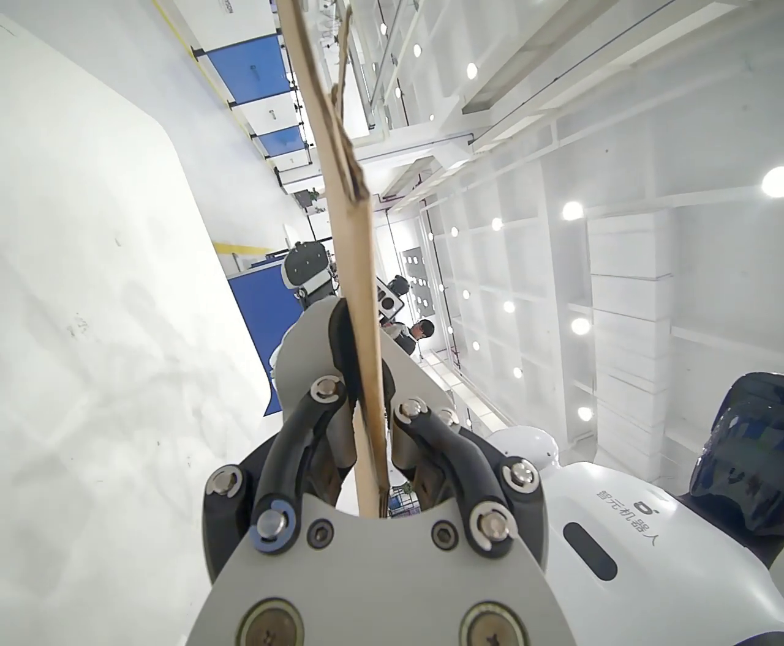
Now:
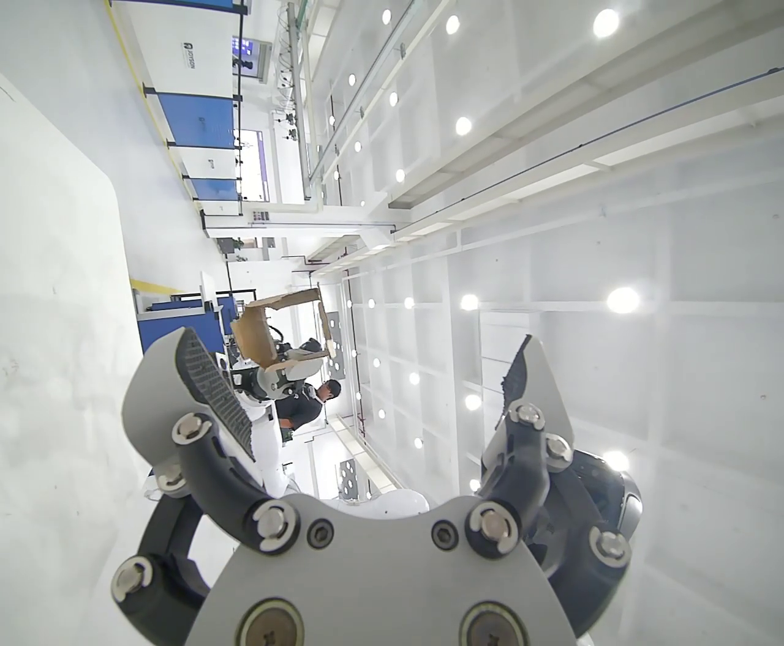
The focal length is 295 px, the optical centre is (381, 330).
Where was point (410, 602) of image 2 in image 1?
on the gripper
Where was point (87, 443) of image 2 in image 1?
[191, 396]
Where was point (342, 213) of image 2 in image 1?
[410, 135]
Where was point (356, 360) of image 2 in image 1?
[444, 294]
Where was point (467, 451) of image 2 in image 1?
[574, 379]
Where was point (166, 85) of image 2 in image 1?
[212, 41]
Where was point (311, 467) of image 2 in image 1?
hidden
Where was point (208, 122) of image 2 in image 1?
[259, 69]
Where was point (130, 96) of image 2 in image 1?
[184, 64]
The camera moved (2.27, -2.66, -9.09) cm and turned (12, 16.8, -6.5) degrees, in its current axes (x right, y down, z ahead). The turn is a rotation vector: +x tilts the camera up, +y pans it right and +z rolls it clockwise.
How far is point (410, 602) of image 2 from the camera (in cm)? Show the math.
Match in image 1: it moves with the camera, so can't triangulate
Depth ≈ 5.0 cm
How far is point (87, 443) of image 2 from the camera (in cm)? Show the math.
Match in image 1: (191, 396)
Lens distortion: too large to triangulate
Depth ≈ 37.3 cm
